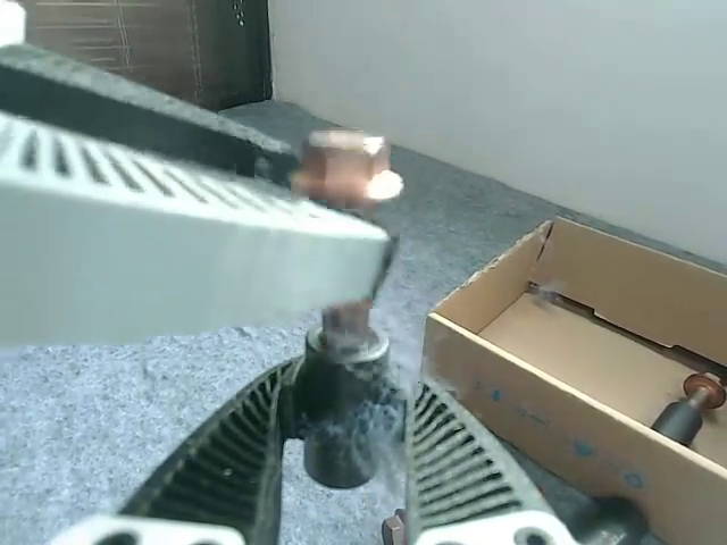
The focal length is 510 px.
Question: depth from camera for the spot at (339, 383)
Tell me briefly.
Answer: The camera sees the spot at (339, 383) at a depth of 10.5 cm.

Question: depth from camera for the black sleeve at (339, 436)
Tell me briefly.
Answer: The camera sees the black sleeve at (339, 436) at a depth of 10.8 cm.

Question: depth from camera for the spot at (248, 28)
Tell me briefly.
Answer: The camera sees the spot at (248, 28) at a depth of 67.5 cm.

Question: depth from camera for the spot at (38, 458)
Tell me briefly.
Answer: The camera sees the spot at (38, 458) at a depth of 24.2 cm.

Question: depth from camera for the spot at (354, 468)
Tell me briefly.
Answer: The camera sees the spot at (354, 468) at a depth of 11.0 cm.

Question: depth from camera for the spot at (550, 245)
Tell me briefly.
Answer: The camera sees the spot at (550, 245) at a depth of 35.5 cm.

